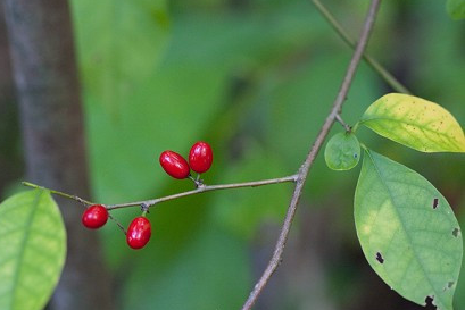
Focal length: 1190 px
In the real world, the longest dimension of the thin twig at x=174, y=195 is about 3.4 inches.
Seen from the camera, the thin twig at x=174, y=195 lies at a depth of 14.4 inches.
